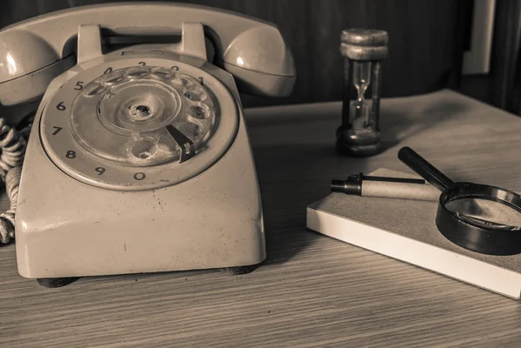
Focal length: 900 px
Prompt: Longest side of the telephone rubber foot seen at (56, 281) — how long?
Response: Approximately 2.4 centimetres.

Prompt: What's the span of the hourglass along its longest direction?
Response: Approximately 9.7 centimetres.

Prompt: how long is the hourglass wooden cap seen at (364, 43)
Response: Approximately 3.4 centimetres.

